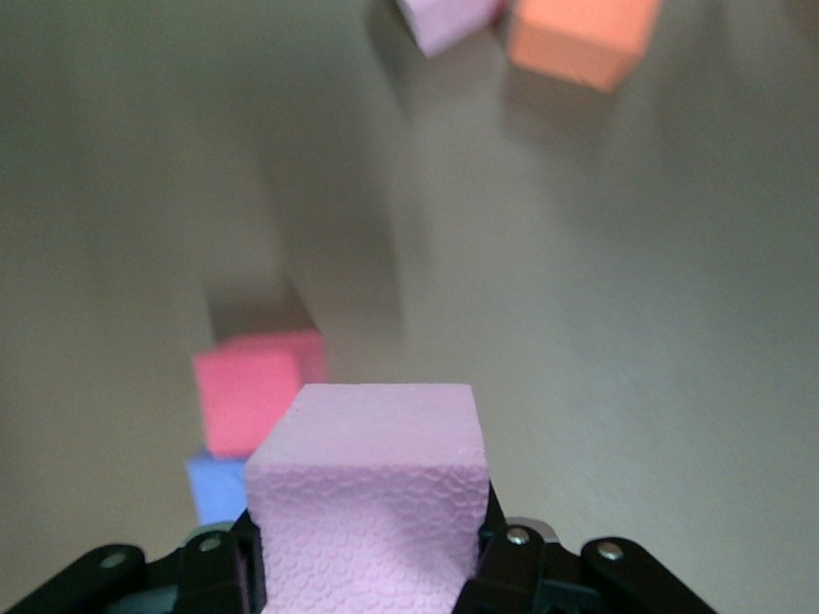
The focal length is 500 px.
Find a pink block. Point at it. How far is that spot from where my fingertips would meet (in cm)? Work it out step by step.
Where the fingertips would meet: pixel (379, 489), depth ~ 16.4 cm
Pink block: pixel (367, 480), depth ~ 11.5 cm
Ahead = object depth - fingertip depth = 11.5 - 16.4 = -4.9 cm
Right of the fingertips ~ 0.0 cm
Down from the fingertips ~ -2.0 cm
Straight-line distance = sqrt(ahead**2 + right**2 + down**2) = sqrt((-4.9)**2 + 0.0**2 + (-2.0)**2) = 5.3 cm
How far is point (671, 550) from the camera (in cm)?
32.7
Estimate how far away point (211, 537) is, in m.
0.113
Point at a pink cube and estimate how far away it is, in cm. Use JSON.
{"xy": [251, 377], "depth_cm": 28.0}
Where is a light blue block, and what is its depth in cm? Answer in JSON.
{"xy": [218, 480], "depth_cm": 28.8}
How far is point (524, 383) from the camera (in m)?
0.325
